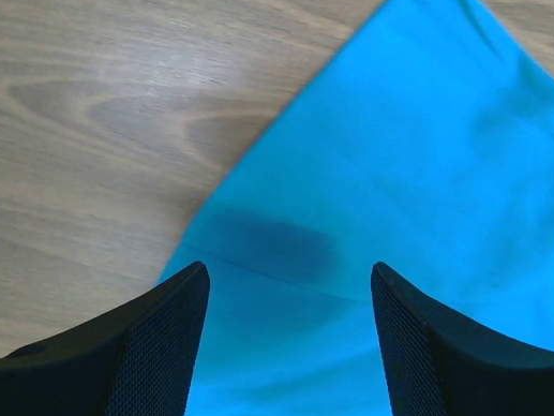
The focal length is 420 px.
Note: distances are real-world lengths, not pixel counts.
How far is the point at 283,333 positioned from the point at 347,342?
1.13 inches

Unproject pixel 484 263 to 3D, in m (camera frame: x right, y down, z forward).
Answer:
(0.090, 0.024, 0.176)

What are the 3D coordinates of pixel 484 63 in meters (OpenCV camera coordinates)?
(0.082, -0.057, 0.162)

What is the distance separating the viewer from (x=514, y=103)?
0.164 meters

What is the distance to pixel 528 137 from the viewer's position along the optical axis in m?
0.166

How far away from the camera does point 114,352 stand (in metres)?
0.079

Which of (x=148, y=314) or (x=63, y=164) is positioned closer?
(x=148, y=314)

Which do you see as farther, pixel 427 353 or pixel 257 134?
pixel 257 134

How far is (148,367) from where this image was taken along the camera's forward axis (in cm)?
9.5

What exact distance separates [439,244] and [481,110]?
0.057 meters

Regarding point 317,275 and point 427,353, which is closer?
point 427,353

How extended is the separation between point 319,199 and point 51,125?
104 millimetres

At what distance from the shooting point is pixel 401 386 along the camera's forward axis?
0.105 metres

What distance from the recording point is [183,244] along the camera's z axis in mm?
170

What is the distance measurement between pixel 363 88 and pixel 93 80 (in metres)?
0.100

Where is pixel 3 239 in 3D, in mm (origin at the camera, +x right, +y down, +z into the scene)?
(-105, 12, 167)

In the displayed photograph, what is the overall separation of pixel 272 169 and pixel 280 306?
0.189 feet

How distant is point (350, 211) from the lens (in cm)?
17.0

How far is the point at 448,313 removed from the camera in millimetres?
94

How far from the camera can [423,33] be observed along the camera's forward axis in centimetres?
15.8
